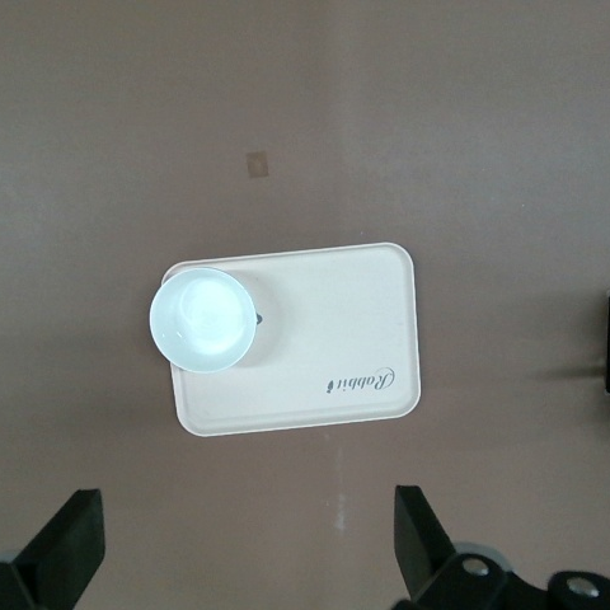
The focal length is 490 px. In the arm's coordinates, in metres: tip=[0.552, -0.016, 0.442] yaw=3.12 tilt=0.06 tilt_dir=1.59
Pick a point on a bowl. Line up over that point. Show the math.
Bowl: at (205, 318)
Spot straight below the gripper: (273, 306)
Error right in the picture: about -0.082 m
Error up in the picture: about -0.011 m
Picture right, in the arm's axes = (cos(yaw), sin(yaw)) = (cos(3.12), sin(3.12)) = (-1.000, 0.022)
Picture up, in the arm's axes = (-sin(yaw), cos(yaw)) = (-0.022, -1.000)
Move = error right * picture right + error up * picture up = -0.082 * (-1.000, 0.022) + (-0.011) * (-0.022, -1.000) = (0.082, 0.009) m
Target = tip + move = (0.552, -0.016) + (0.082, 0.009) = (0.634, -0.007) m
Distance to move = sqrt(0.082^2 + 0.009^2) = 0.082 m
Already lined up (within 0.02 m)? 0.082 >= 0.02, so no
